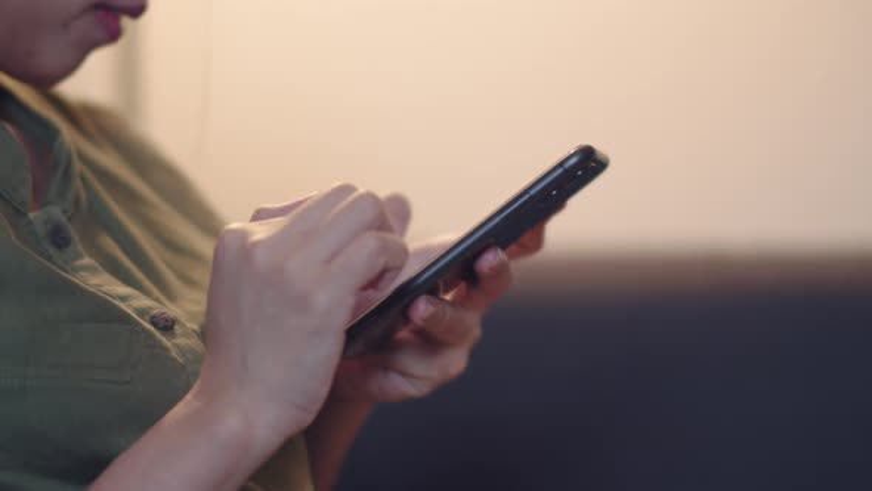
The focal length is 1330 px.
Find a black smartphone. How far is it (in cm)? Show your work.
Location: (473, 246)
Endpoints: (343, 352), (603, 154)
Size in pixels = √((603 − 343)² + (352 − 154)²) = 327 px
Actual size ≈ 14.6 cm
Depth = focal length × actual size ÷ size in pixels = 1330 × 14.6 ÷ 327 = 59.4 cm
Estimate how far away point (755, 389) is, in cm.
80.0
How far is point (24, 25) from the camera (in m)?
0.641
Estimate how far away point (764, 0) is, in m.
0.867
